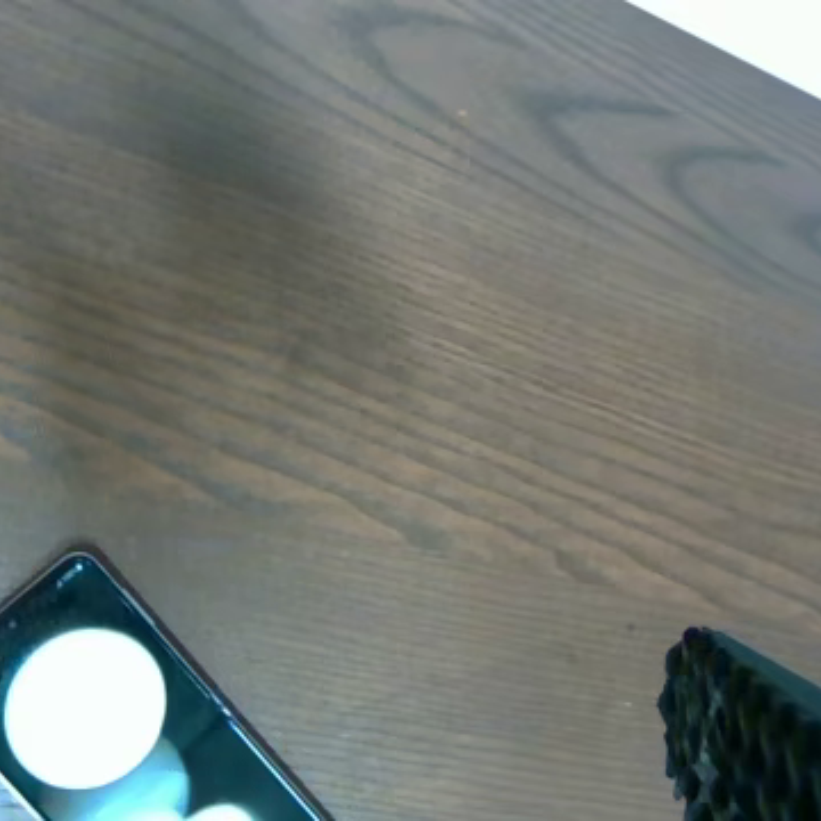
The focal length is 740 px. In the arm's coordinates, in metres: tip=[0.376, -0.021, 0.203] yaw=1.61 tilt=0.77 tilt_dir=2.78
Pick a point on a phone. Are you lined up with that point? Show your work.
Phone: pixel (119, 740)
Going straight down, the gripper lands at: (135, 619)
Offset right in the image ≈ -0.003 m
Offset up in the image ≈ -0.042 m
Image right, in the arm's axes = (cos(yaw), sin(yaw)) = (cos(1.61), sin(1.61)) = (-0.039, 0.999)
Image up, in the arm's axes = (-sin(yaw), cos(yaw)) = (-0.999, -0.039)
Move = offset right × image right + offset up × image up = -0.003 × (-0.039, 0.999) + (-0.042) × (-0.999, -0.039) = (0.042, -0.001) m
Goal = tip + move = (0.376, -0.021) + (0.042, -0.001) = (0.418, -0.022) m
Distance to move = √(0.042² + (-0.001)²) = 0.042 m
Lined up (within 0.02 m)? 0.042 ≥ 0.02, so no
